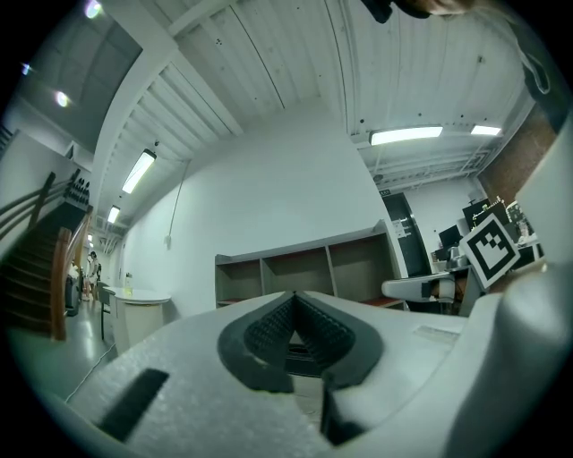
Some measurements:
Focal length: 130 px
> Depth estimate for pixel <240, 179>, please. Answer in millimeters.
1051 millimeters
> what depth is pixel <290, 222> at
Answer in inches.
30.7 inches
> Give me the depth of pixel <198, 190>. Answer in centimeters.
123.9 centimeters
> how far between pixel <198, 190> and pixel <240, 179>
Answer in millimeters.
581 millimeters
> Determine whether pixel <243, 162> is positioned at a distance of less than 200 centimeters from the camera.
yes
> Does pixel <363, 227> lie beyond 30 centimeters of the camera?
yes
